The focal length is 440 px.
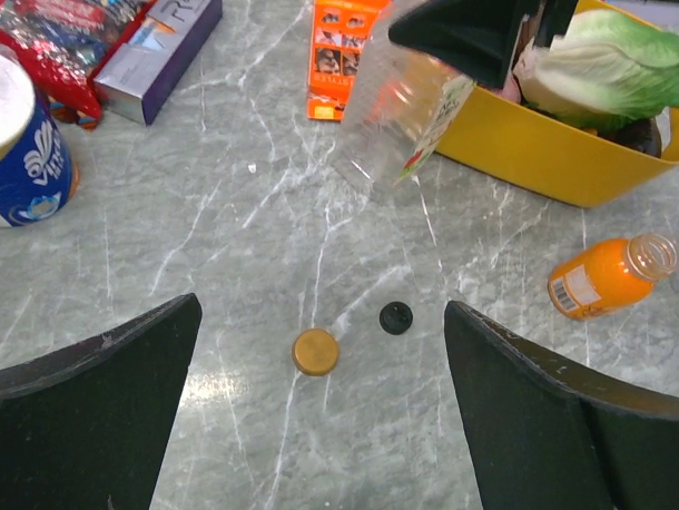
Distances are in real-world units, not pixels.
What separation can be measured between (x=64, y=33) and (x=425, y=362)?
46.2cm

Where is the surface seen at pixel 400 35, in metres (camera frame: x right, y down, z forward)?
(0.037, -0.136, 0.267)

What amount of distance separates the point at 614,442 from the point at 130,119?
1.590ft

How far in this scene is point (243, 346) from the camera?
0.38 meters

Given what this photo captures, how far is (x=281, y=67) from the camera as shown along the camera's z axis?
0.51m

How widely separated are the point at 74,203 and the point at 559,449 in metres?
0.43

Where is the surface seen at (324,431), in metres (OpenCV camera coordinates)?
(-0.013, 0.148, 0.363)

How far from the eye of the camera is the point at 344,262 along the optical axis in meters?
0.43

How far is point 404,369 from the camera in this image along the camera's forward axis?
0.40 m

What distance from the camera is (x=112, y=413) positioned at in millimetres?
93

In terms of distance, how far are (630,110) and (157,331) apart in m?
0.48

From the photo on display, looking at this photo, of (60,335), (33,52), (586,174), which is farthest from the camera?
(586,174)

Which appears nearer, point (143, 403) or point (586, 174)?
point (143, 403)

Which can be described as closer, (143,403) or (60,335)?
(143,403)

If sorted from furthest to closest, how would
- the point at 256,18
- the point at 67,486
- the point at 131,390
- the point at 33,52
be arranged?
the point at 256,18, the point at 33,52, the point at 131,390, the point at 67,486

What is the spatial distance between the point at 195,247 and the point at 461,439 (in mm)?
296

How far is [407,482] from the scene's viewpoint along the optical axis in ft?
1.18

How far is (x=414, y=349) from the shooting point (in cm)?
40.8

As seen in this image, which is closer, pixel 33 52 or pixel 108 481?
pixel 108 481

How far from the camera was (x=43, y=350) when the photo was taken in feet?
1.13

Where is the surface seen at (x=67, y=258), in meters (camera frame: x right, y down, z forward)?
(-0.237, 0.003, 0.376)

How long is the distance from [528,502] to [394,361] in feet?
1.01

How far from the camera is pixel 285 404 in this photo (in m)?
0.36
